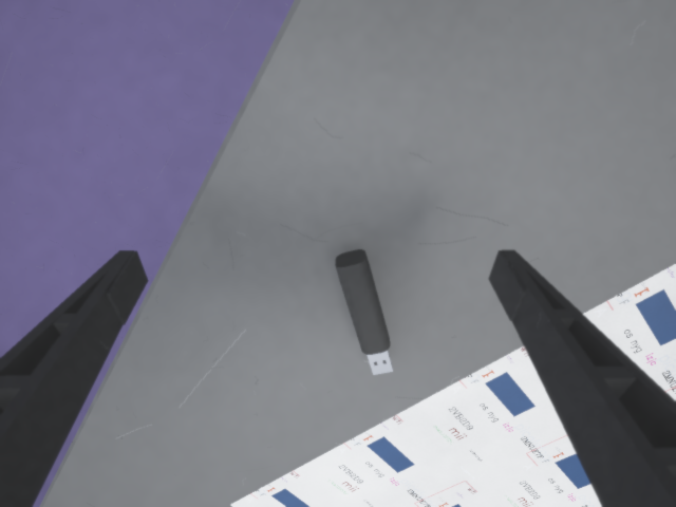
I need to know: is the plug near <364, 308> over 0.08 metres from the camera? Return JSON.
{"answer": true}
Could you figure out which of point <95, 171> and point <540, 192> is farther away? Return JSON.
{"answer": "point <95, 171>"}
Compared with point <369, 489>, is point <420, 17> farther from the camera? Return JSON.
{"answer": false}
